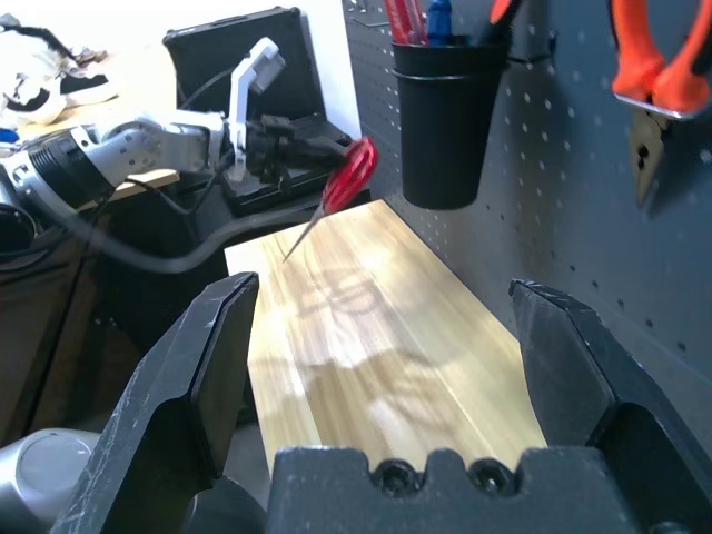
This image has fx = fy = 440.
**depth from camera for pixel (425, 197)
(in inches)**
13.3 inches.

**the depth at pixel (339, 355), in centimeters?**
50.3 centimeters.

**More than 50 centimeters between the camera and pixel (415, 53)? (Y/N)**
N.

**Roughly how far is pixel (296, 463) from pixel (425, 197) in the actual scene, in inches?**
11.6 inches.

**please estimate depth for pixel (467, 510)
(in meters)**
0.054 meters.

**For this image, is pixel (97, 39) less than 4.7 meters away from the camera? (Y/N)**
Y.

